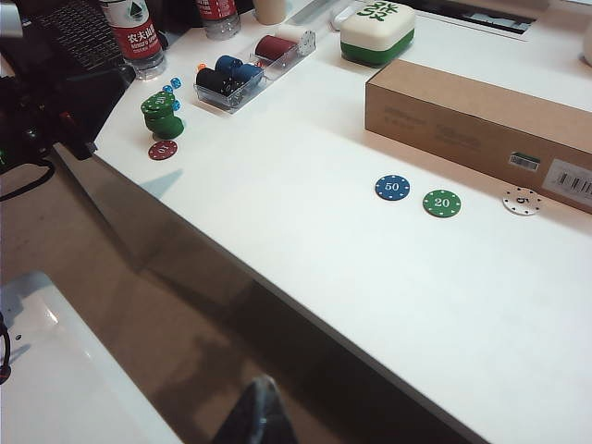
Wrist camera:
With the blue chip at (393, 188) as zero, what's the depth of pixel (118, 339)?
A) 47.9 in B) 10.3 in C) 17.2 in D) 28.7 in
D

I need to know if pixel (120, 334) is closer than 71 in to the camera.
A) Yes B) No
A

What's the camera's distance to pixel (411, 303)?
A) 7.4 in B) 3.6 in C) 15.0 in D) 1.8 in
C

What's the depth of pixel (209, 388) in this frame?
A) 114.6 in B) 188.5 in C) 42.3 in D) 69.6 in
C

Compute the norm of the vector from the blue chip at (393, 188) to pixel (118, 339).
A) 58.0 in B) 40.5 in C) 82.8 in D) 118.4 in
B

Say whether pixel (550, 338) sits closer to the lens than pixel (259, 148) does.
A) No B) Yes
B

